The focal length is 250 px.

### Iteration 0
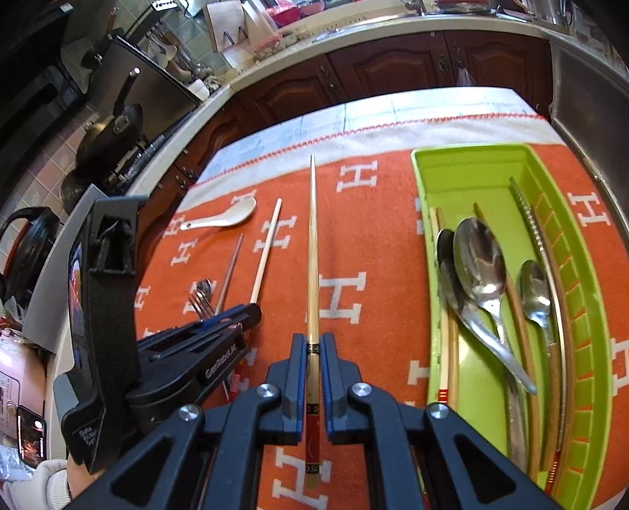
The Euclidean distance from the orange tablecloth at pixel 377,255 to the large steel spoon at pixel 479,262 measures 0.09 metres.
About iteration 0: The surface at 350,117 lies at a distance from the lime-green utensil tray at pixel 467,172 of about 0.26 metres.

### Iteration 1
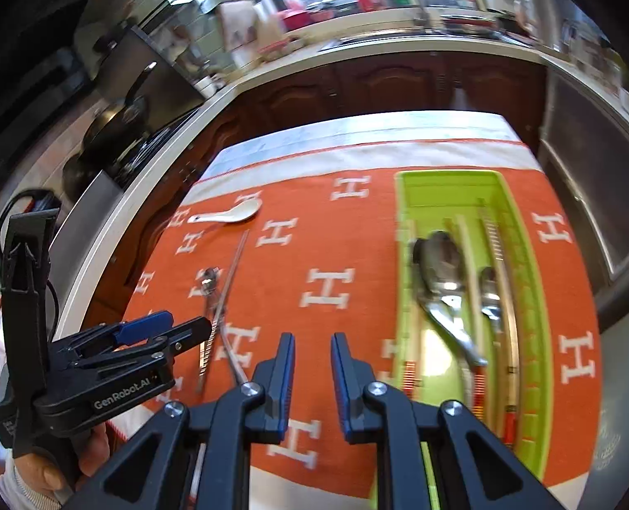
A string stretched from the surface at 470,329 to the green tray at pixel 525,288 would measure 0.06 metres.
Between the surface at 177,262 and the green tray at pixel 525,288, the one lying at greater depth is the surface at 177,262.
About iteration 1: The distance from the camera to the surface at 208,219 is 0.37 metres.
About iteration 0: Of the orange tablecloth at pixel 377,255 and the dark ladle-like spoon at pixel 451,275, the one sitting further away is the orange tablecloth.
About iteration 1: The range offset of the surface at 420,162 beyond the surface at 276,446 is 0.15 metres.
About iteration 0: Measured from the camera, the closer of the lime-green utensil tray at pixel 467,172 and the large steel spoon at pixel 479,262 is the large steel spoon.
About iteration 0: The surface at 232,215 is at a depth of 0.33 metres.
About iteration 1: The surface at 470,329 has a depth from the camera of 0.18 metres.
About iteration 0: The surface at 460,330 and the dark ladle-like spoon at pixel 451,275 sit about 0.04 metres from each other.
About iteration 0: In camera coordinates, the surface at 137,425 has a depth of 0.07 metres.
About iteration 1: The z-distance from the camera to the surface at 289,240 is 0.31 metres.
